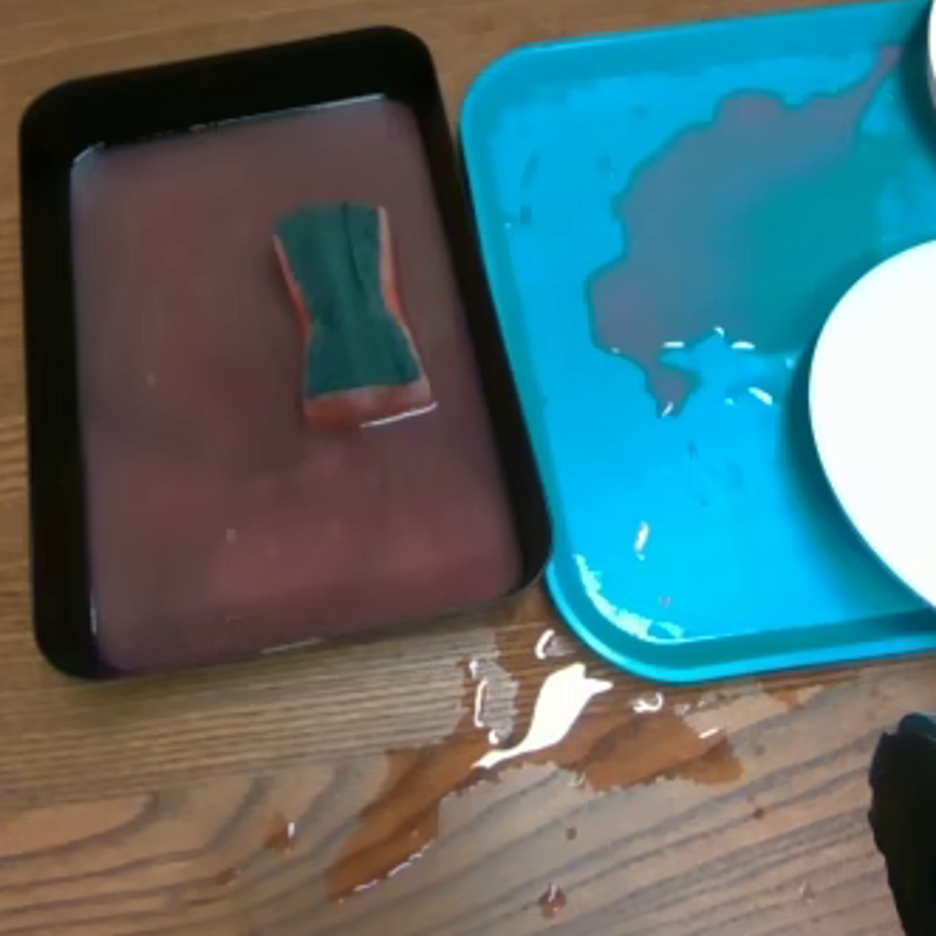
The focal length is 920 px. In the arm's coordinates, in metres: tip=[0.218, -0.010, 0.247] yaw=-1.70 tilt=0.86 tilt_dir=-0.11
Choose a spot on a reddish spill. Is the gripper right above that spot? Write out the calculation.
Reddish spill: at (544, 733)
Going straight down, the gripper lands at: (444, 801)
Gap right in the picture ≈ 0.036 m
Gap up in the picture ≈ 0.024 m
Picture right, in the arm's axes = (cos(yaw), sin(yaw)) = (cos(-1.70), sin(-1.70)) = (-0.129, -0.992)
Picture up, in the arm's axes = (-sin(yaw), cos(yaw)) = (0.992, -0.129)
Move = gap right × picture right + gap up × picture up = 0.036 × (-0.129, -0.992) + 0.024 × (0.992, -0.129) = (0.019, -0.039) m
Goal = tip + move = (0.218, -0.010) + (0.019, -0.039) = (0.237, -0.049) m
Distance to move = √(0.019² + (-0.039)²) = 0.043 m
Lined up (within 0.02 m)? 0.043 ≥ 0.02, so no
